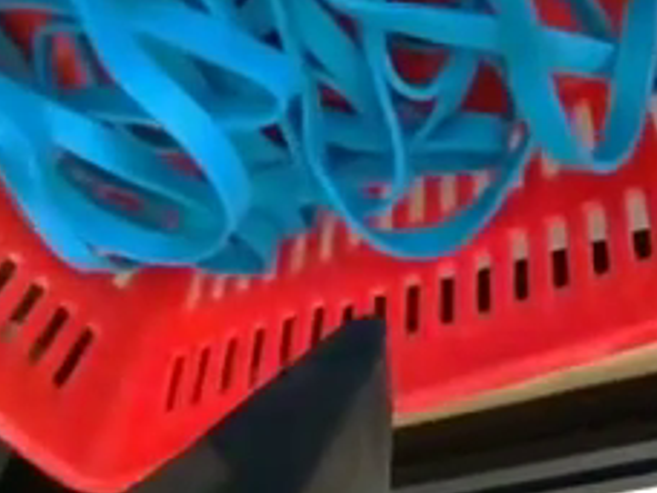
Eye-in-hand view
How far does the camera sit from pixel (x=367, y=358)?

9.2 centimetres

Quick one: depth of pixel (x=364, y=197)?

16.8 centimetres

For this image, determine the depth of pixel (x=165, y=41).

14.6 centimetres

